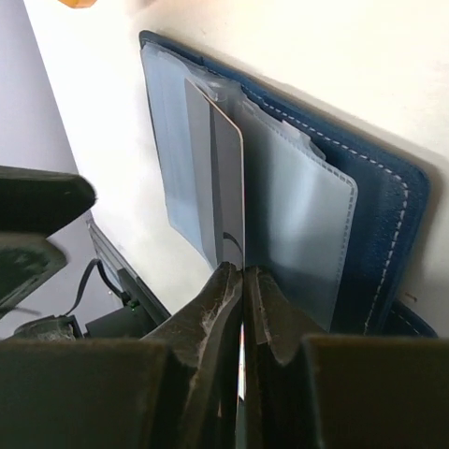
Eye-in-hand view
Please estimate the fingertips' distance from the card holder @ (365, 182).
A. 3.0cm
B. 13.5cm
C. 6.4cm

C. 6.4cm

